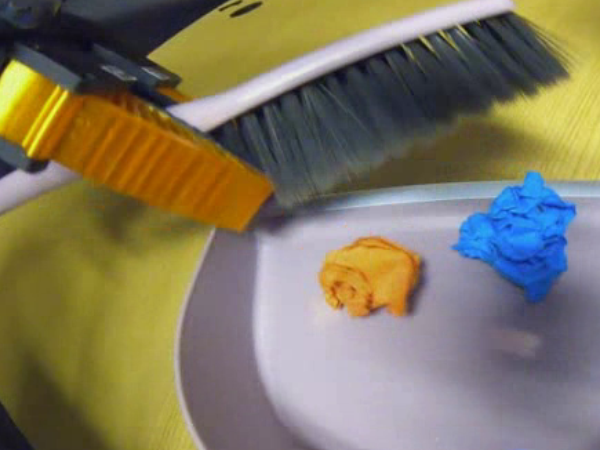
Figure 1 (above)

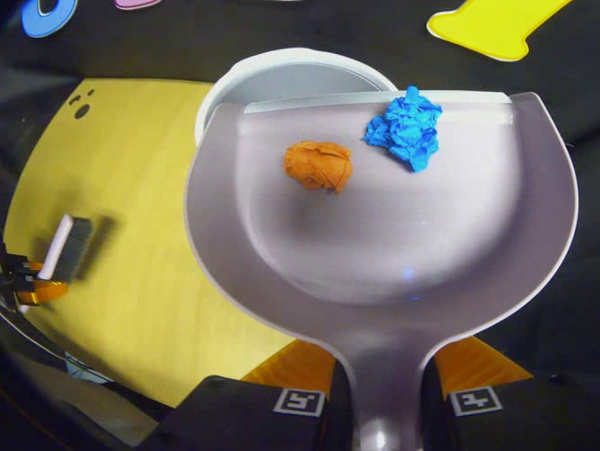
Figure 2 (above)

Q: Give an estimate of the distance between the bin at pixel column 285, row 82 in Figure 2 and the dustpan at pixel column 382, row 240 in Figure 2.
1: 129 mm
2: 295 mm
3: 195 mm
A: 2
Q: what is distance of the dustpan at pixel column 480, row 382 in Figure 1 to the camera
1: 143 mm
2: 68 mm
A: 1
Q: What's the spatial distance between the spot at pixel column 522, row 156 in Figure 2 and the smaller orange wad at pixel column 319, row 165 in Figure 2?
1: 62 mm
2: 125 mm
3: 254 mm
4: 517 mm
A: 2
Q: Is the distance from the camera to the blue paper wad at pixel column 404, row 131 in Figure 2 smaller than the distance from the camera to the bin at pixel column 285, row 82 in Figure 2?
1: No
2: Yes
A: 2
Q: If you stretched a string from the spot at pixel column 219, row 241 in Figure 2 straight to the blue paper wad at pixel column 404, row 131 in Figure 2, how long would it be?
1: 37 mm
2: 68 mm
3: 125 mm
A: 3
